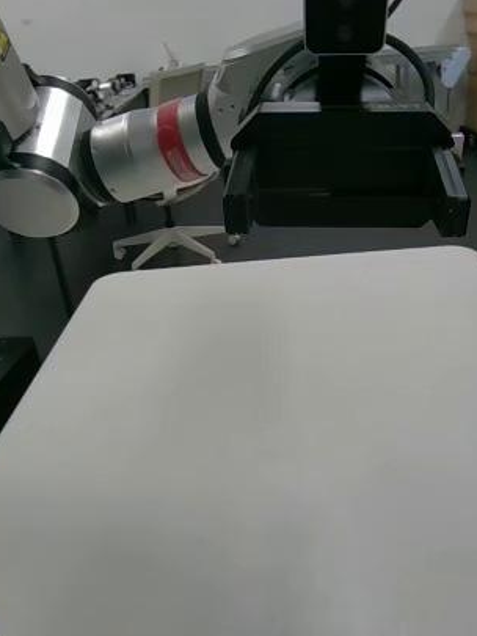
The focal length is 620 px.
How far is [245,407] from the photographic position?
775 millimetres

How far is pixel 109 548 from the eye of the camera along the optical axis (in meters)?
0.588

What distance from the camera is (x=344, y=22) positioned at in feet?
1.120

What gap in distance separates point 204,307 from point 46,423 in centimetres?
36.0

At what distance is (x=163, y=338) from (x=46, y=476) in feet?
1.076

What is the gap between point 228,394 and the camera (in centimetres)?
80.6

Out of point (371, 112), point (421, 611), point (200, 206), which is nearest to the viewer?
point (371, 112)

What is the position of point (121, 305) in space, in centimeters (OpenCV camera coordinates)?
(-20.6, -2.2, 111.1)

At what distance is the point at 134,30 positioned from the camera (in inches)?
201.80

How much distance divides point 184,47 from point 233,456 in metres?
5.091

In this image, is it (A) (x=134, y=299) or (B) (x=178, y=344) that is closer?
(B) (x=178, y=344)

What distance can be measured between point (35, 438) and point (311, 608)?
0.417 m

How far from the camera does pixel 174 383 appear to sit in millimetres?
847

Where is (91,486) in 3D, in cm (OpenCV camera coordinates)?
(-15.7, 18.1, 67.2)

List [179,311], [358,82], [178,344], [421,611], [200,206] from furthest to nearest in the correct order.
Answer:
[200,206] > [179,311] > [178,344] > [421,611] > [358,82]

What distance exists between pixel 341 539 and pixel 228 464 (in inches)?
6.48

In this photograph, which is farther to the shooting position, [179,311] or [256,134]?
[179,311]

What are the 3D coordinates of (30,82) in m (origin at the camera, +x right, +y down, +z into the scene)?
(-0.165, -0.187, 0.500)

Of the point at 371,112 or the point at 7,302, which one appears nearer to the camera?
the point at 371,112

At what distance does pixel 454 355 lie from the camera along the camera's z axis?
82.5 centimetres

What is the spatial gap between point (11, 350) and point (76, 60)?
12.414ft

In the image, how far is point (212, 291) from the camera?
1.118 meters

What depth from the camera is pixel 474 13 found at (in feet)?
15.603
